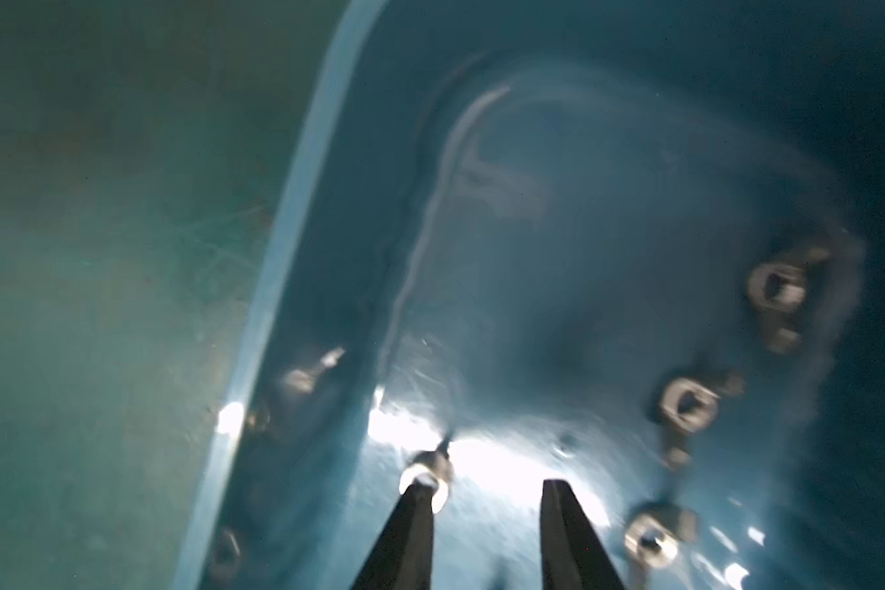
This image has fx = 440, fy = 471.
Prompt: Give the distance from the end effector fingertips to the storage box located at (304, 154). Answer in centimeters.
Response: Roughly 7.9cm

